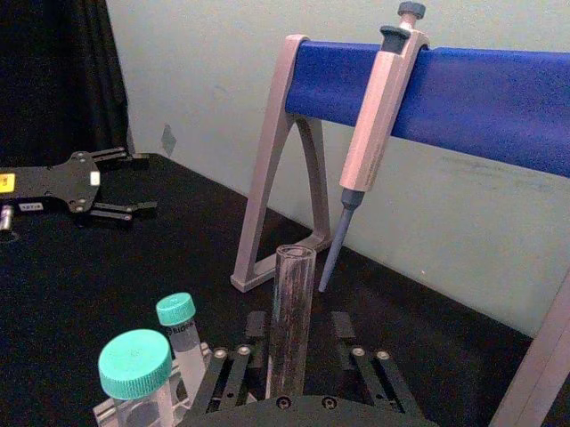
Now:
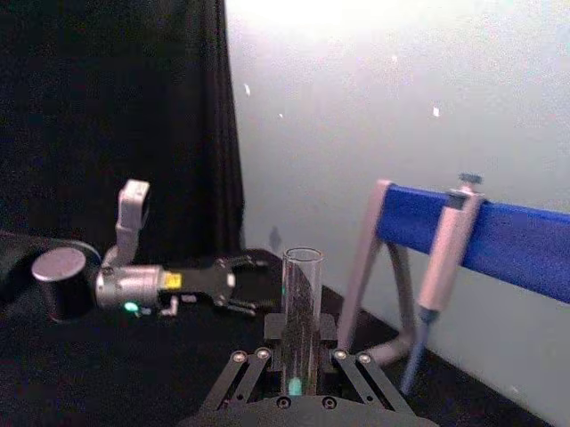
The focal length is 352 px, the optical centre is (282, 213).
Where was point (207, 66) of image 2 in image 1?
out of view
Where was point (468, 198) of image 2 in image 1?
[407, 37]
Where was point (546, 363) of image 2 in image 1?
[458, 243]
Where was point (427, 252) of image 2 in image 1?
[353, 120]
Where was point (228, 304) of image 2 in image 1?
[91, 209]
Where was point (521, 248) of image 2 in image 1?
[468, 103]
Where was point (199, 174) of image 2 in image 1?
[59, 58]
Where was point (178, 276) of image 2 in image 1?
[11, 176]
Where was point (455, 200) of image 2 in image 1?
[393, 39]
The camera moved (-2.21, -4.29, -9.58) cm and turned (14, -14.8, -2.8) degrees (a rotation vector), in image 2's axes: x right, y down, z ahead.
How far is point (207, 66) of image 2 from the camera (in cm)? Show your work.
In image 1: out of view, so can't triangulate
Estimated depth ≈ 102.0 cm
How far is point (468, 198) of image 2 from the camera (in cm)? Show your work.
In image 1: (407, 37)
Lens distortion: small
Without the rotation = (407, 37) rotated by (-14, 14.8, 2.8) degrees = (512, 128)
Parallax in y = 128 − 198 = -70 px
Pixels from centre = 128 − 213 = -85 px
Depth = (focal length × move down − pixels from centre × move ahead) ÷ parallax = (352 × (-4.29) − (-85) × (-9.58)) ÷ (-70) = (-1510.08 − 814.3) ÷ (-70) = -2324.38 ÷ (-70) = 33.2 cm
